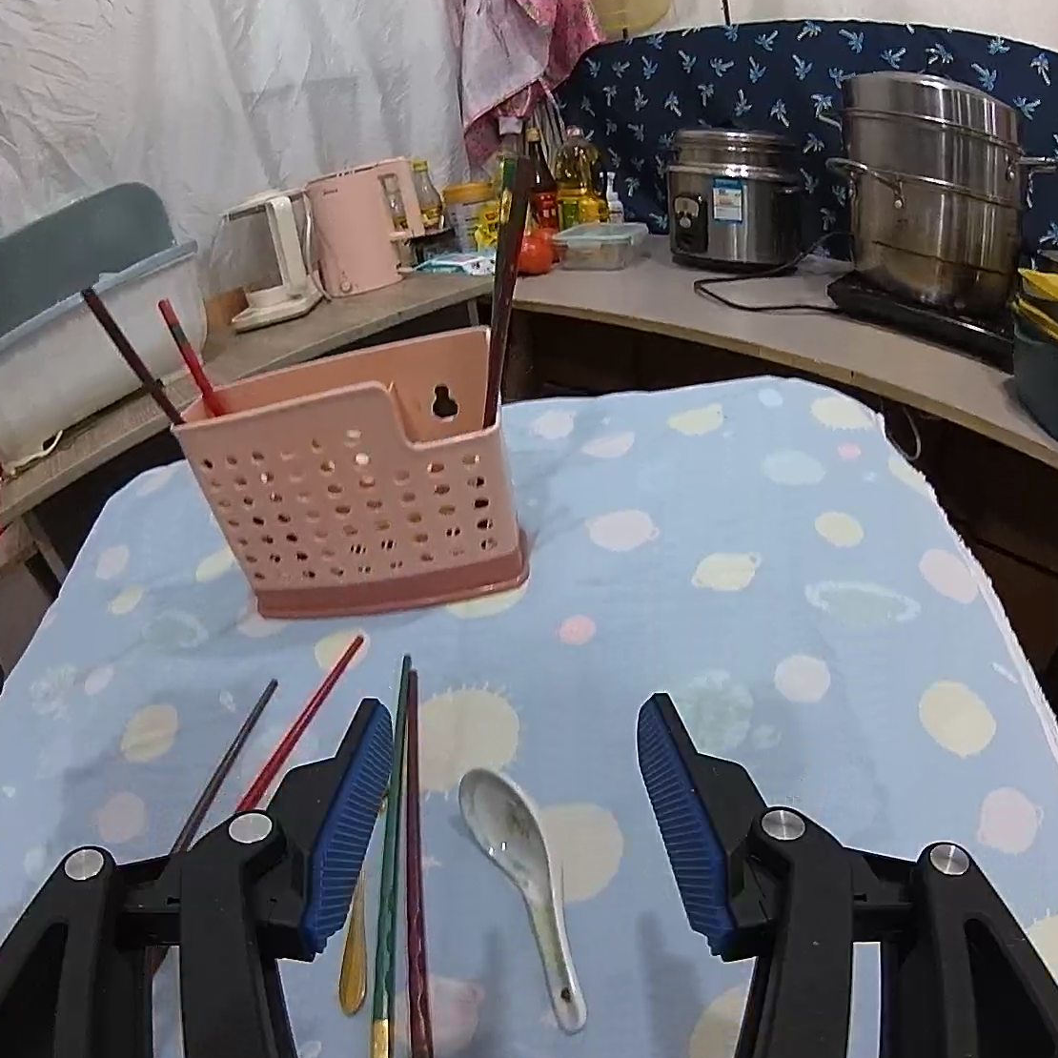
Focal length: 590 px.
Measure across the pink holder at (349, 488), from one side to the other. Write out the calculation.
True span ≈ 16.2 cm
Opposite edges: (325, 358), (379, 612)
Span in the image = √((379 − 325)² + (612 − 358)²) = 260 px
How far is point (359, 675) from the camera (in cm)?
32.9
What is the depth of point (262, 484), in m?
0.312
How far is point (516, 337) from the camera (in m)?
1.023
